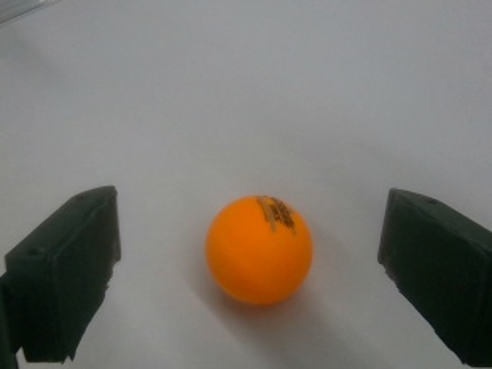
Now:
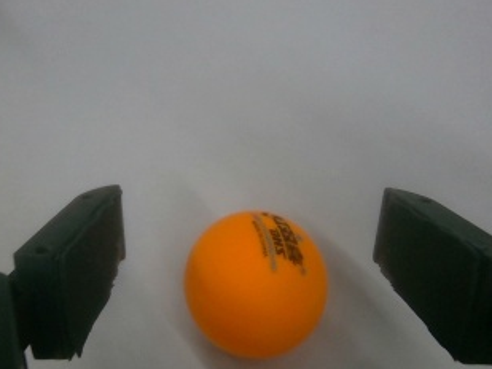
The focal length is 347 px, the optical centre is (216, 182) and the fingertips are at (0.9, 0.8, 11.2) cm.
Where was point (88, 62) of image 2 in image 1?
[110, 90]
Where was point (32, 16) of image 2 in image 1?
[61, 53]
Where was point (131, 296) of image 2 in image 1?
[149, 278]
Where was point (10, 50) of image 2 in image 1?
[43, 80]
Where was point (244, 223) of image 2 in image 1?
[250, 202]
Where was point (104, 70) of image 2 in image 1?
[124, 96]
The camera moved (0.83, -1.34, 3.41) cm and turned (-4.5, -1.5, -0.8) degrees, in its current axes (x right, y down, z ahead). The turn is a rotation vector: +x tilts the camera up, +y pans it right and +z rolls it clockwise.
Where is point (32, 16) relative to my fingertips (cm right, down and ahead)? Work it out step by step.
Match in image 1: (61, 53)
Lens distortion: small
With the camera's turn undone = (61, 53) rotated by (4.5, 1.5, 0.8) degrees = (69, 21)
Disparity in x = 69 - 32 = 37 px
Pixels from centre = 69 - 216 = -147 px
Depth = (focal length * move right - pixels from centre * move ahead) / disparity = (347 * 0.83 - (-147) * 3.41) / 37 = (288.01 - (-501.27)) / 37 = 789.28 / 37 = 21.3 cm
Right of the camera ≈ -11.4 cm
Down from the camera ≈ -10.3 cm
Offset = (right, down, depth) - fingertips = (-11.4, -10.3, 21.3) - (0.9, 0.8, 11.2) = (-12.3, -11.1, 10.1) cm
Between the fingers? no
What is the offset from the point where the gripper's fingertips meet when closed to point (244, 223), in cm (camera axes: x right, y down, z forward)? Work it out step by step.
Match in image 1: (250, 202)
Lens distortion: small
With the camera's turn undone = (250, 202) rotated by (4.5, 1.5, 0.8) degrees = (259, 175)
Disparity in y = 175 - 223 = -48 px
Pixels from centre = 175 - 182 = -7 px
Depth = (focal length * move down - pixels from centre * move ahead) / disparity = (347 * (-1.34) - (-7) * 3.41) / (-48) = (-464.98 - (-23.87)) / (-48) = -441.11 / (-48) = 9.2 cm
Right of the camera = (x - centre x) * depth / focal length = (244 - 216) * 9.2 / 347 = 0.7 cm
Down from the camera = (y - centre y) * depth / focal length = (223 - 182) * 9.2 / 347 = 1.1 cm
Offset = (right, down, depth) - fingertips = (0.7, 1.1, 9.2) - (0.9, 0.8, 11.2) = (-0.2, 0.3, -2.0) cm
Between the fingers? yes
